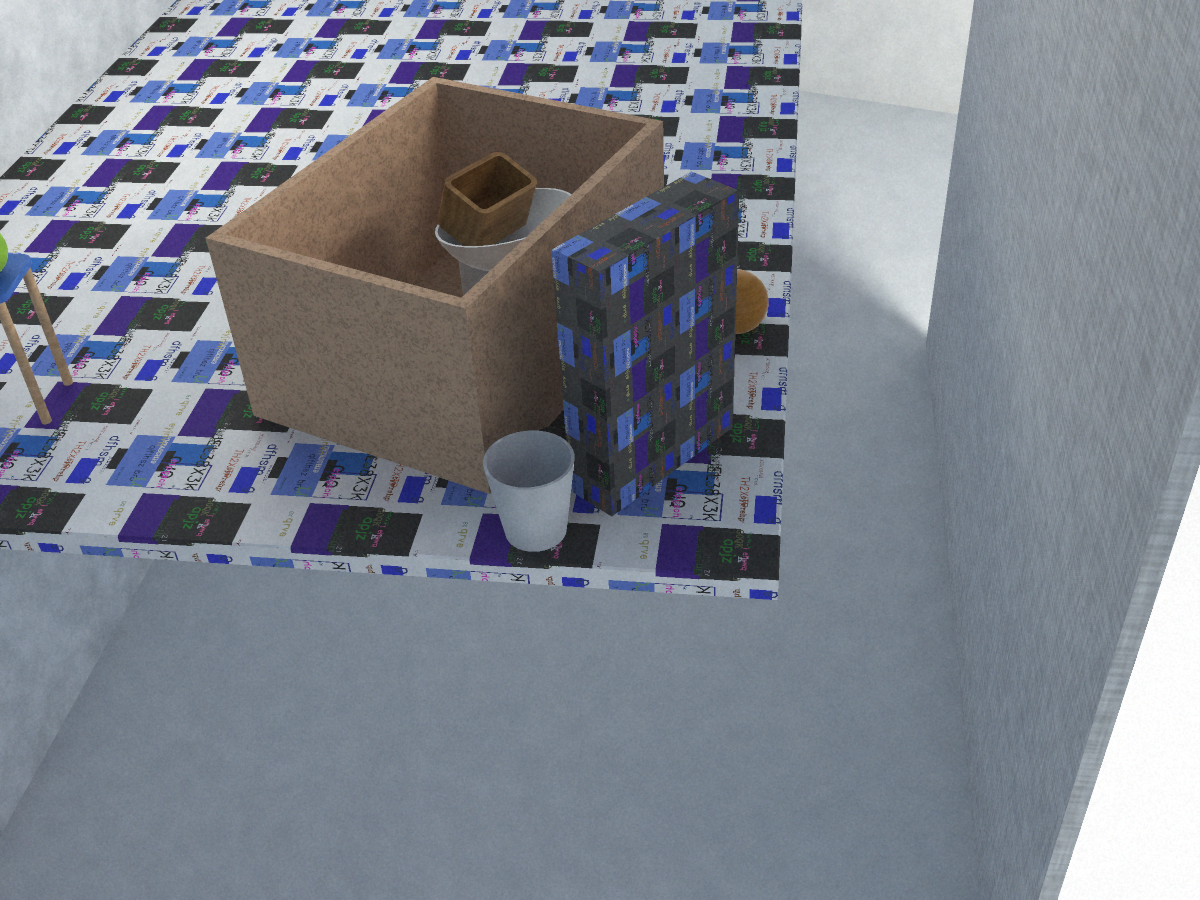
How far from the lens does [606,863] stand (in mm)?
1878

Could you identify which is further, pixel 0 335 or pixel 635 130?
pixel 0 335

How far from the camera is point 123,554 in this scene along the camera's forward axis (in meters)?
1.293

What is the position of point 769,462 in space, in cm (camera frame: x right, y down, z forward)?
(17.0, 1.3, 131.9)

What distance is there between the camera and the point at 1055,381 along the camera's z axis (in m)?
1.494

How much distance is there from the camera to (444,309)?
1.174 meters

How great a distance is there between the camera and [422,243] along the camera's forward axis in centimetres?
159.5

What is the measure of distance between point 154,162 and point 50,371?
507 mm

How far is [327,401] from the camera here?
4.390ft

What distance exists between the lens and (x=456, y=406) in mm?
1246

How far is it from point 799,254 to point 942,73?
34.32 inches

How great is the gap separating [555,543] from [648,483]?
0.385 ft

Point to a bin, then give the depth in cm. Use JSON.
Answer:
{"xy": [485, 192], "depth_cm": 146.8}

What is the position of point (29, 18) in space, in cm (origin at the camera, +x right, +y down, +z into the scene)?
(-83.6, -63.2, 192.4)

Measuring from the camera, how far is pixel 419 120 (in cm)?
151.9

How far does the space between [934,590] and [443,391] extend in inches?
50.52

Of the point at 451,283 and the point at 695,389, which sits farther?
the point at 451,283

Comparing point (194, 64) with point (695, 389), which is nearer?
point (695, 389)
